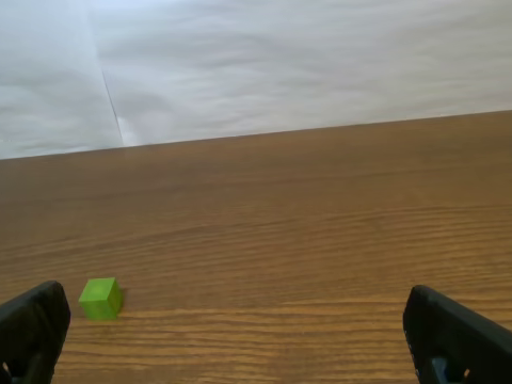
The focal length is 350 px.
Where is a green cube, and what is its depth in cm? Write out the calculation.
Location: (101, 294)
Endpoints: (79, 298), (122, 298)
Apparent size = 122 - 79 = 43 px
Physical size ~ 3.7 cm
Distance from the camera = focal length * physical size / apparent size = 350 * 3.7 / 43 = 30.1 cm
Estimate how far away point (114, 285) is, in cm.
32.8
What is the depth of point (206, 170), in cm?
54.5
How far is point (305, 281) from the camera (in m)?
0.332
